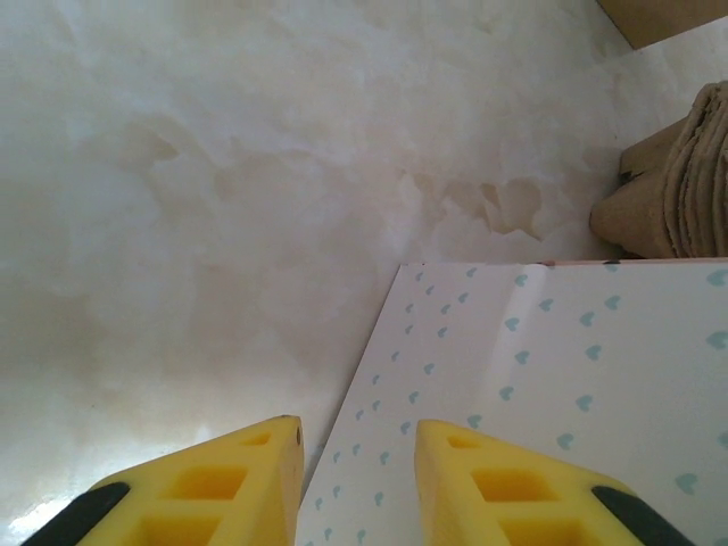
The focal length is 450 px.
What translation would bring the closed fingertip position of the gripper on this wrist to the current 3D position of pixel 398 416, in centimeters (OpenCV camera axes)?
(1.1, 0.6, 3.6)

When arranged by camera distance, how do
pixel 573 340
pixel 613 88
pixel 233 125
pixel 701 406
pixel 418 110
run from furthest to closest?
pixel 613 88
pixel 418 110
pixel 233 125
pixel 573 340
pixel 701 406

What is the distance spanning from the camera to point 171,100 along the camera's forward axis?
12.6 centimetres

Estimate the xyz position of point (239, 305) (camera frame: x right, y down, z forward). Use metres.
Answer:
(-0.036, 0.009, 0.138)

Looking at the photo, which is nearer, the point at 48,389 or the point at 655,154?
the point at 48,389

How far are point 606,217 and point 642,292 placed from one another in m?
0.144

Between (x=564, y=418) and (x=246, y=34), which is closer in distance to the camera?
(x=564, y=418)

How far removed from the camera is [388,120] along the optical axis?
165 millimetres

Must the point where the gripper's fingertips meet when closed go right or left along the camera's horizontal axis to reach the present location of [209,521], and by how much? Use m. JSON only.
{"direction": "left", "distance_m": 0.020}

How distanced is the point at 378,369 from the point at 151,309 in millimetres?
72

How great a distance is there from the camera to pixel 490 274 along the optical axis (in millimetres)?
130

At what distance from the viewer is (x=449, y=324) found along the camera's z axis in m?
0.132

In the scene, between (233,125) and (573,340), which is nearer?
(573,340)

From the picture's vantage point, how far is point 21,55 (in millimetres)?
109

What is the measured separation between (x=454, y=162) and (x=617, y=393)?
11.8cm

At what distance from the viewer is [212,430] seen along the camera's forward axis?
134 mm

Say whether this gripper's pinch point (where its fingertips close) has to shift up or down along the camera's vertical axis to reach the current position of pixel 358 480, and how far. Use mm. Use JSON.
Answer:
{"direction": "down", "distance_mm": 25}

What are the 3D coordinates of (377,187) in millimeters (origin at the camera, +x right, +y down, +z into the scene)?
(8, -33, 163)

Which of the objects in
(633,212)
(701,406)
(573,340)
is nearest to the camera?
(701,406)

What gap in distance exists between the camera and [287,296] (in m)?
0.146

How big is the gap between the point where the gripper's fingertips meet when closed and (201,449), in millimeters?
33

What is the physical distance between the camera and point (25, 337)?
0.362ft

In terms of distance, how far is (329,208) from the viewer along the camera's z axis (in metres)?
0.153

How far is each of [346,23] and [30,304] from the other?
0.131m

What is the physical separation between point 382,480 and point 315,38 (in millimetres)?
140

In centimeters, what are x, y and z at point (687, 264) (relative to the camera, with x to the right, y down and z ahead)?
(7.0, -0.3, 9.4)

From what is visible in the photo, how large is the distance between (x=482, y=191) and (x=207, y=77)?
0.383 ft
